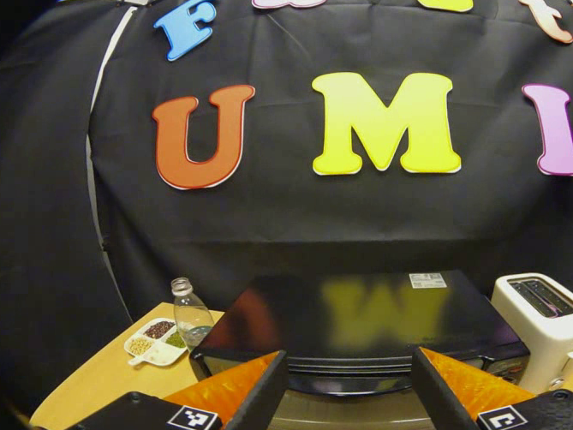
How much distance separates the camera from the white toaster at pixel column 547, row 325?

0.181 meters

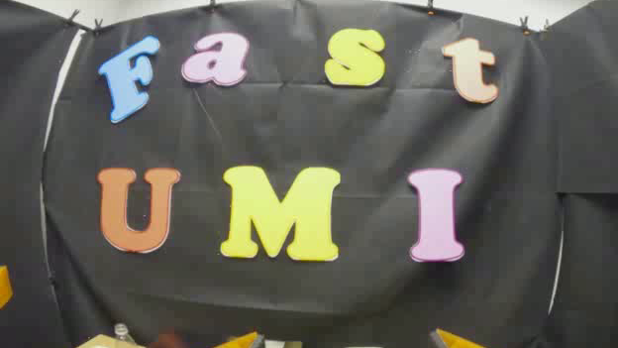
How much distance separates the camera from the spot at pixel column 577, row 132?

0.724 meters

